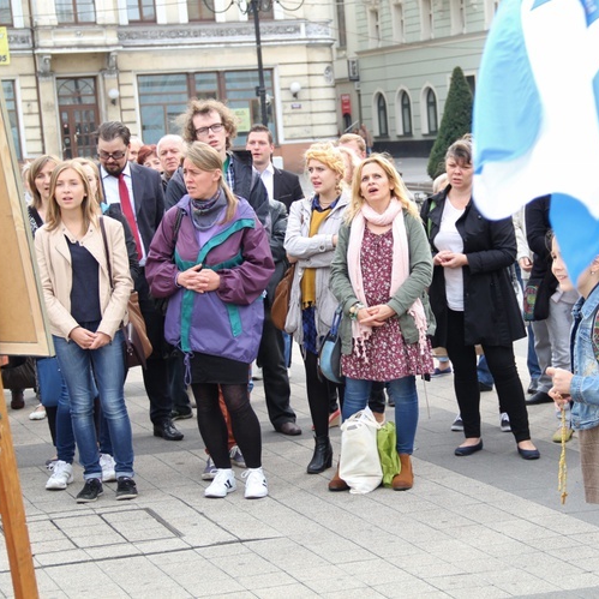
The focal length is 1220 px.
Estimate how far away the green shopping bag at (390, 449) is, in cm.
743.8
